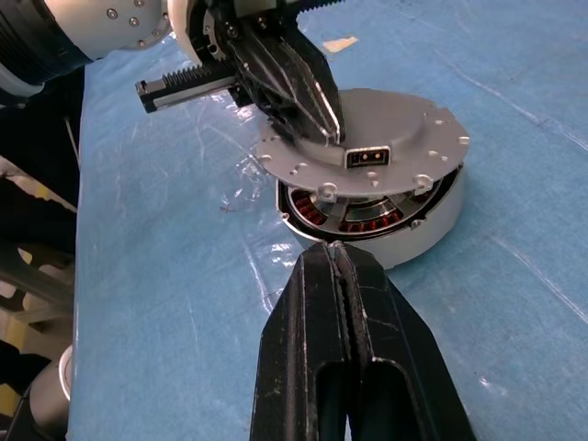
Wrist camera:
Pixel x=390, y=322 is less than 4 cm from camera, true? Return a boolean. Answer: false
What depth would a depth sensor at the camera report for pixel x=553, y=410? Answer: 12.3 cm
Is pixel x=533, y=62 further away from the camera than the point at x=386, y=138? Return a boolean. Answer: true
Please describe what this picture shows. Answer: A robotic gripper is positioned at the grey cover of a round motor-like device on a blue-covered table, while the black fingers of another gripper appear in the foreground.
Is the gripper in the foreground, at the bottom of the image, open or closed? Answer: It is closed.
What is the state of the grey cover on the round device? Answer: The cover is partly lifted and tilted, exposing the interior of the device.
How much distance separates the camera from the point at x=404, y=225? Answer: 14.9 cm
